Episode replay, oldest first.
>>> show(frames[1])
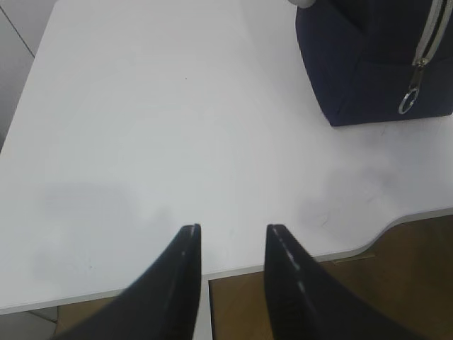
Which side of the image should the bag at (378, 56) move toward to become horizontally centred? Left
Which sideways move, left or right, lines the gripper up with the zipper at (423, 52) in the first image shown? Right
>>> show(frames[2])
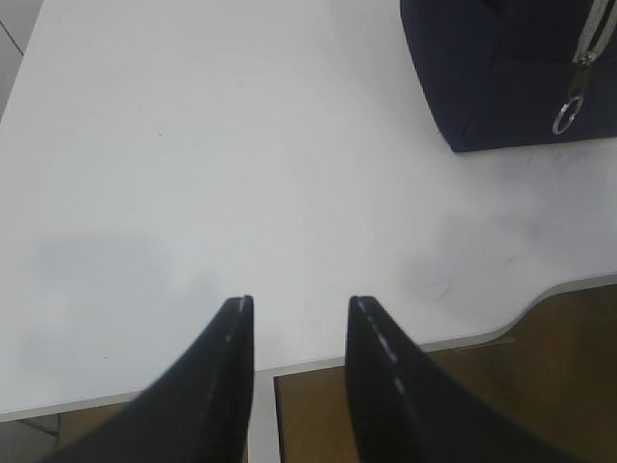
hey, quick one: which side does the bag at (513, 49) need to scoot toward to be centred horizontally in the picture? Left
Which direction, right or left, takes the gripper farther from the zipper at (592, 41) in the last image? Left
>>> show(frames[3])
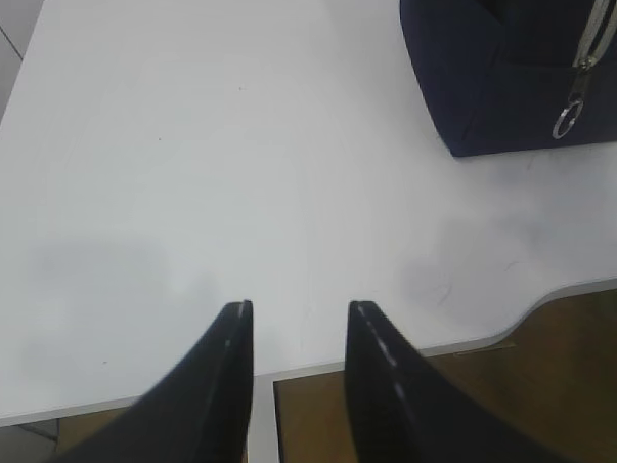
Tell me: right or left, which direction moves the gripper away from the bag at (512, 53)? Left
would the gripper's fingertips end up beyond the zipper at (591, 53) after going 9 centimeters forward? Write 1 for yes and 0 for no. 0
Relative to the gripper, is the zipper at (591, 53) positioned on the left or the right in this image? Right
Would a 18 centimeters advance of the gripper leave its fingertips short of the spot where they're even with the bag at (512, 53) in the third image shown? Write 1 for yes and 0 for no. 1
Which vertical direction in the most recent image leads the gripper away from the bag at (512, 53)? Down
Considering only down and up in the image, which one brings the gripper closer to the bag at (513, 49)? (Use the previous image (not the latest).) Up
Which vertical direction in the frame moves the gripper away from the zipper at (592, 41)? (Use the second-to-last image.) Down
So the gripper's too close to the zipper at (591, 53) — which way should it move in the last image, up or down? Down
